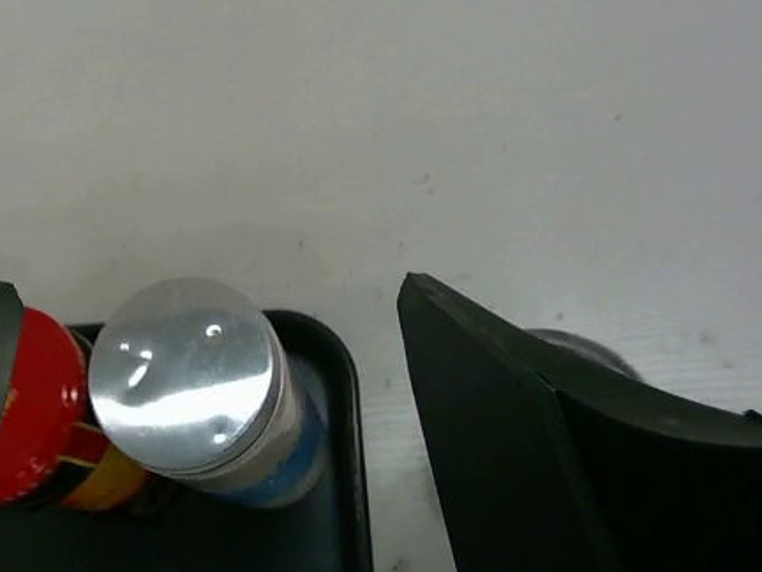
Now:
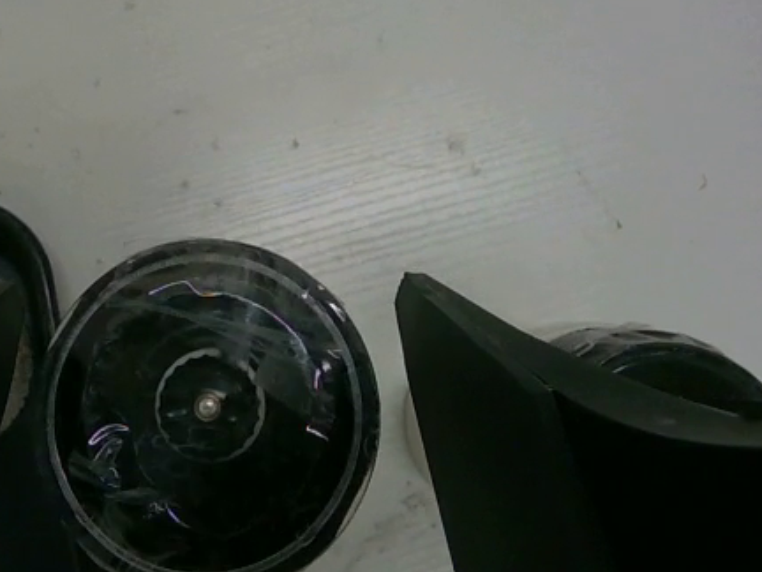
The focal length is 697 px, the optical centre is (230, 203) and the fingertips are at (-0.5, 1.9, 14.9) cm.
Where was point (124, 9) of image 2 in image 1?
[426, 193]
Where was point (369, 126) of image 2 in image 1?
[627, 311]
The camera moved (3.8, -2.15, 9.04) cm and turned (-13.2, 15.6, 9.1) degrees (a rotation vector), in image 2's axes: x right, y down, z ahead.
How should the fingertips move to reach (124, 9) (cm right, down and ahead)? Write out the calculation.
Same point in image 1: (426, 193)
Lens distortion: small
Corrected for the turn = (426, 193) rotated by (13.2, -15.6, -9.1) degrees = (218, 16)
Shift in x = 218 - 124 = 94 px
Pixels from centre = 218 - 230 = -12 px
Depth = (focal length · move right - pixels from centre · move ahead) / shift = (697 · 3.8 - (-12) · 9.04) / 94 = (2648.6 - (-108.48)) / 94 = 2757.08 / 94 = 29.3 cm
Right of the camera = (x - centre x) · depth / focal length = (124 - 230) · 29.3 / 697 = -4.5 cm
Down from the camera = (y - centre y) · depth / focal length = (9 - 203) · 29.3 / 697 = -8.2 cm
From the fingertips = (right, down, depth) - fingertips = (-4.5, -8.2, 29.3) - (-0.5, 1.9, 14.9) = (-4.0, -10.1, 14.4) cm
If I closed now, would that point be between the fingertips? no
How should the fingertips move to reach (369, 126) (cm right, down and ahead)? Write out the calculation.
Same point in image 1: (627, 311)
Lens distortion: small, but the parallax is too slight for a reliable depth
Estimated depth ≈ 27.1 cm
Right of the camera = (x - centre x) · depth / focal length = (369 - 230) · 27.1 / 697 = 5.4 cm
Down from the camera = (y - centre y) · depth / focal length = (126 - 203) · 27.1 / 697 = -3.0 cm
From the fingertips = (right, down, depth) - fingertips = (5.4, -3.0, 27.1) - (-0.5, 1.9, 14.9) = (5.9, -4.9, 12.2) cm
If I closed now, would that point be between the fingertips? no
